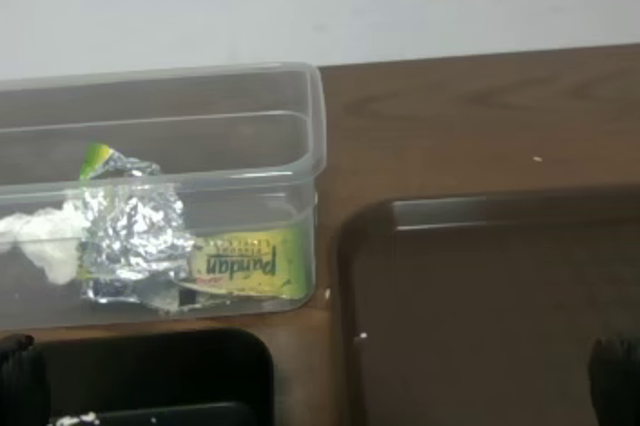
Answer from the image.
Q: What's the spacing between the jaw tips and the black tray at (173, 388) (centimetres)? No need to be exact. Tell me briefly.
A: The black tray at (173, 388) is located 21 cm from the end effector's fingertips.
